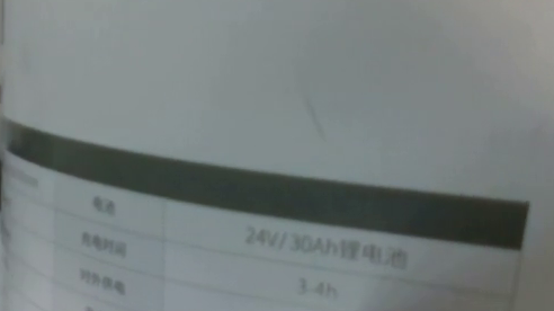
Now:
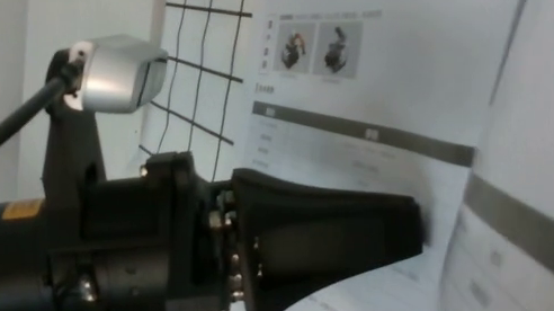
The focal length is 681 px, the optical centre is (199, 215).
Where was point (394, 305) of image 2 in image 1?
out of view
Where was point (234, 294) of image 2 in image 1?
out of view
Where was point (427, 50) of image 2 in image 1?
out of view
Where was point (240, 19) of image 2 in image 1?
out of view
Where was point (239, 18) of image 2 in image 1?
out of view
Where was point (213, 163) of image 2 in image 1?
out of view
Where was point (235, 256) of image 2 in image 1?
out of view
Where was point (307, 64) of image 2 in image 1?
out of view
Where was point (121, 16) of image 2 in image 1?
out of view
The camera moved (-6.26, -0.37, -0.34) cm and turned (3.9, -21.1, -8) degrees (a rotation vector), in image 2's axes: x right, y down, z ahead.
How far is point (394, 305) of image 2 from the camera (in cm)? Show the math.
Match in image 1: out of view, so can't triangulate
Depth by eye ≈ 28.9 cm
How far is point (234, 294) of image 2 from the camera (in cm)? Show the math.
Match in image 1: out of view, so can't triangulate
Depth by eye ≈ 27.4 cm
